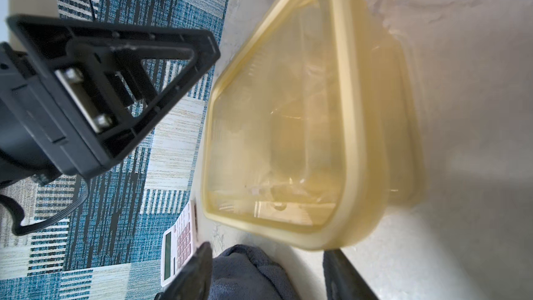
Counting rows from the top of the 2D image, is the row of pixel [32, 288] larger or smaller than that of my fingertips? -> Larger.
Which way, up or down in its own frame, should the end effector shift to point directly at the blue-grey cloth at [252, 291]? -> Down.
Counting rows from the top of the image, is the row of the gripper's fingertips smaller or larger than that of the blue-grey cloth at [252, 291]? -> Smaller.
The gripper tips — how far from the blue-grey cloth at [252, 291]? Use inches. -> About 3.5 in.
